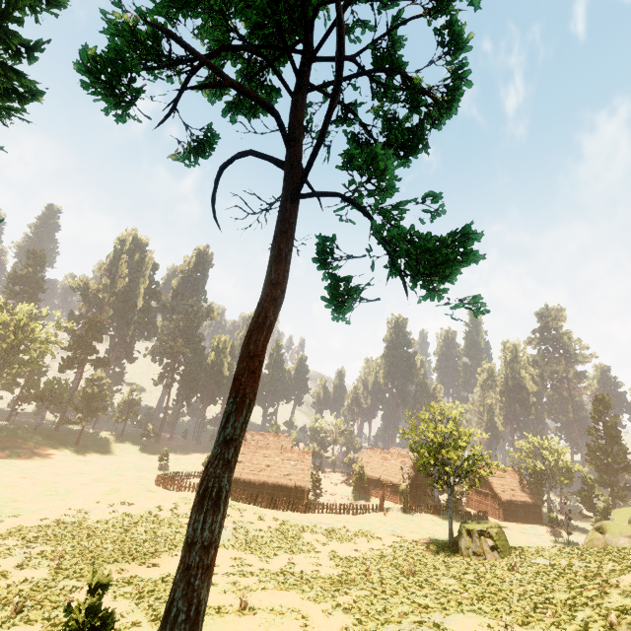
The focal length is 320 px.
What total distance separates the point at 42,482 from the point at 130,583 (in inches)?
1166

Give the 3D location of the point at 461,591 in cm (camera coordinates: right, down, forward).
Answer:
(772, 1452, 1662)

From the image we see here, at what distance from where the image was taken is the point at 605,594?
13.6 meters

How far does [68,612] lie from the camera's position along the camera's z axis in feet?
28.6

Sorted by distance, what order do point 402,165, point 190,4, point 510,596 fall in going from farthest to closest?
point 510,596 > point 402,165 > point 190,4

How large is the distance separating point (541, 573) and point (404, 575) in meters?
8.18

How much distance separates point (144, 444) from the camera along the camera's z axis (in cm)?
7100

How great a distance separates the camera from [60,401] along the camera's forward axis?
6228 cm

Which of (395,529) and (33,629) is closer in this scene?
(33,629)

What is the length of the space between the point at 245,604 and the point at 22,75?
23.0 meters

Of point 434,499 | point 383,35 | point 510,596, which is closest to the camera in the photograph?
point 383,35

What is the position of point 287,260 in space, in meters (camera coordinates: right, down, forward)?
(-0.69, -1.34, 7.75)

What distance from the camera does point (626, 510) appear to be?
109 feet

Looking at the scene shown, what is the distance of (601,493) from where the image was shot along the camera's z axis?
51.9 metres

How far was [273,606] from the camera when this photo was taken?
16.1m

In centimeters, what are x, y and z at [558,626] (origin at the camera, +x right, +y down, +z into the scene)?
(963, 1232, 1250)

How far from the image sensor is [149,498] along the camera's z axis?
31.5 m

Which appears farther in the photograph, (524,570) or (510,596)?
(524,570)

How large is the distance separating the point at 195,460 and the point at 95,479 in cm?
2438

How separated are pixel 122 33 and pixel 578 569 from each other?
106ft

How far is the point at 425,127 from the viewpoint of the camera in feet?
38.0

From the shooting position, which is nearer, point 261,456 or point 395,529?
point 395,529

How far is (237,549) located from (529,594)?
19.9 metres
